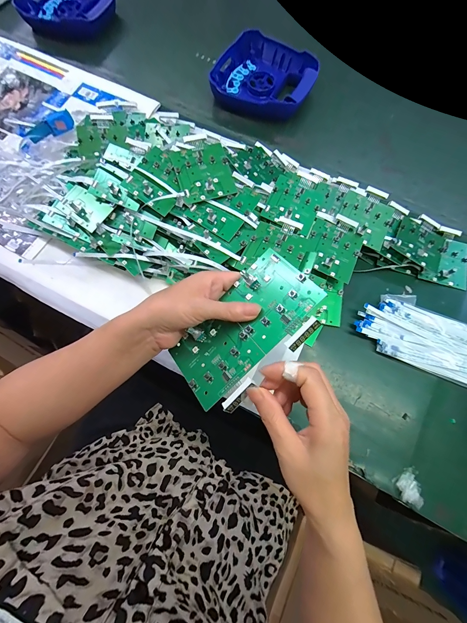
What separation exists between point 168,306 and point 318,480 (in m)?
0.182

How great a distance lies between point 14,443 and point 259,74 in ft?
2.331

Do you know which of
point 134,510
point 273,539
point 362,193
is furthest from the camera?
point 362,193

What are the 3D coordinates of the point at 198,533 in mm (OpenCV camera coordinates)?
(-40, 251, 313)

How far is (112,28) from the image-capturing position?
24.33 inches

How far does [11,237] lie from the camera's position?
44.0 centimetres

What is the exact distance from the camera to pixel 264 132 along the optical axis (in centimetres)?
51.7

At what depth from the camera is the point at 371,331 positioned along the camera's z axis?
15.31 inches

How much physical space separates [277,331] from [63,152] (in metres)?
0.486

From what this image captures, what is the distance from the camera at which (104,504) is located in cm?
26.6

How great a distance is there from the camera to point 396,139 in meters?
0.529

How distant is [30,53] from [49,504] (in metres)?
0.805

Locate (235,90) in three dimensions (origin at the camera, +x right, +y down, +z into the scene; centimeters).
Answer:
(0.3, -43.6, 54.5)

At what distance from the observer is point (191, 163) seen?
0.386 meters

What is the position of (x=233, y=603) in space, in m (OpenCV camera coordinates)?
(0.000, 0.326, 0.310)

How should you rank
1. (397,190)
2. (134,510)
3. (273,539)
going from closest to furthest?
1. (134,510)
2. (273,539)
3. (397,190)

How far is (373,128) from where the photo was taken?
1.769 feet

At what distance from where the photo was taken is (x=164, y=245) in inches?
16.15

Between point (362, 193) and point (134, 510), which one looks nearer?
point (134, 510)

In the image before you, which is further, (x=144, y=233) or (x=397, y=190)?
(x=397, y=190)

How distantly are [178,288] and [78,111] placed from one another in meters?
0.498

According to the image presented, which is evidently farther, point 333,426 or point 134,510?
point 134,510

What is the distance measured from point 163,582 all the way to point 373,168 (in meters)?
0.652
